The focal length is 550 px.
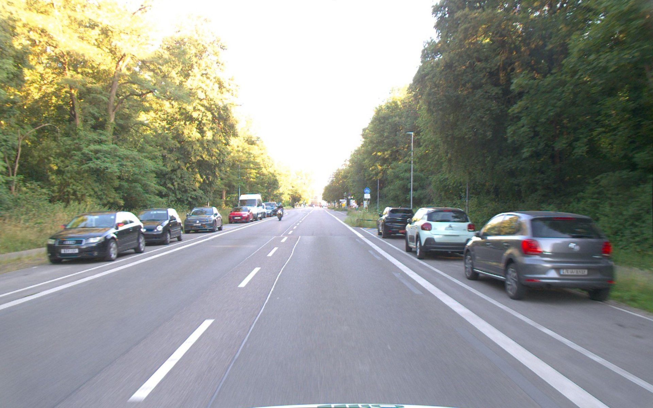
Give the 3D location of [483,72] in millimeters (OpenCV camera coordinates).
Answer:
(6138, -4927, 22226)

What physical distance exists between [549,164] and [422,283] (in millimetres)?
14835

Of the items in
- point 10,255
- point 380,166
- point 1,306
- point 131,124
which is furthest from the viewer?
point 380,166

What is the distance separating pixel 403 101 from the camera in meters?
66.5

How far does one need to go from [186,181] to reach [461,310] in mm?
49282

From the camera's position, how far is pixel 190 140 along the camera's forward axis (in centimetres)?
5438

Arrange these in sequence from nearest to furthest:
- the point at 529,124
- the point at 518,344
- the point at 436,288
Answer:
the point at 518,344
the point at 436,288
the point at 529,124

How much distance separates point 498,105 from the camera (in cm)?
2251

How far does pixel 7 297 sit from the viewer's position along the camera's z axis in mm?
9638

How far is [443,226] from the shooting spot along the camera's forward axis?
15.7m

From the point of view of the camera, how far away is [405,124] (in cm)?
6966

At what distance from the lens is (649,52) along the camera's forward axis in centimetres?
1258

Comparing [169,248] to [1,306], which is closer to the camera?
[1,306]

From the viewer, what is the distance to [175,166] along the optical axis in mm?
53432

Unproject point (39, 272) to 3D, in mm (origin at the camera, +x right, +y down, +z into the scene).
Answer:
(-7310, 1702, 13717)

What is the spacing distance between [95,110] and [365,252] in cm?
2473

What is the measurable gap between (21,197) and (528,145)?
2485 centimetres

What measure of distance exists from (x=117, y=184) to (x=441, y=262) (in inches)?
1124

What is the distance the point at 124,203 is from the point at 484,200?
25807 mm

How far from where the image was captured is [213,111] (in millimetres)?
54700

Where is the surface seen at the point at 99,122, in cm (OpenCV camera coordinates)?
(-1803, -576, 4266)

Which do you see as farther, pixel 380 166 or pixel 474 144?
pixel 380 166

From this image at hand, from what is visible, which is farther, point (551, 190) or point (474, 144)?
point (474, 144)
